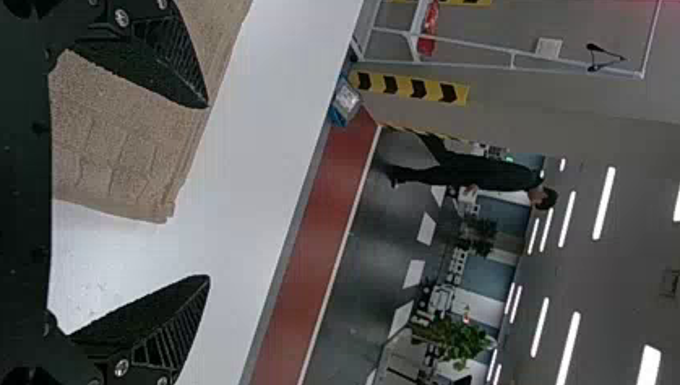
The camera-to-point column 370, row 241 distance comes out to 13 feet.
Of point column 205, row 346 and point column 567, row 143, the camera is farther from point column 567, row 143.
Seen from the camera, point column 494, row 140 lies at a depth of 9 feet.
